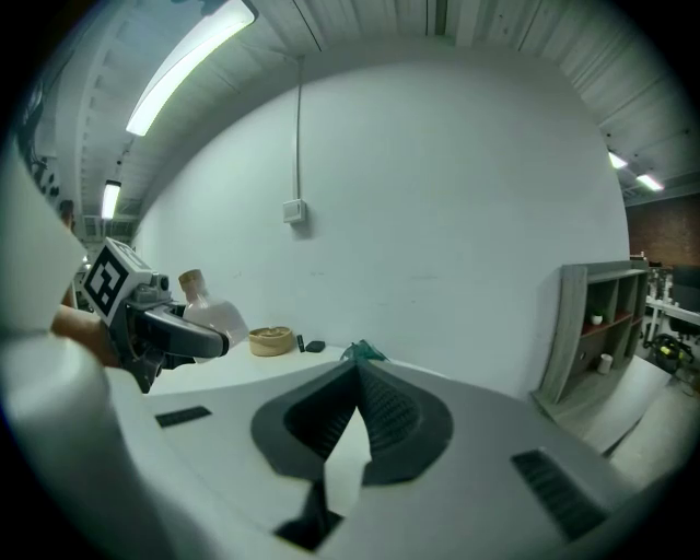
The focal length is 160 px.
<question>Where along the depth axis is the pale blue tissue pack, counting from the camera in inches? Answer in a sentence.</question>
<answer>This photo doesn't show any pale blue tissue pack.</answer>
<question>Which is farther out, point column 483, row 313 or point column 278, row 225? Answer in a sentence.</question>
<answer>It's point column 278, row 225.</answer>
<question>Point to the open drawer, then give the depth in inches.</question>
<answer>The camera can't see the open drawer from here.</answer>
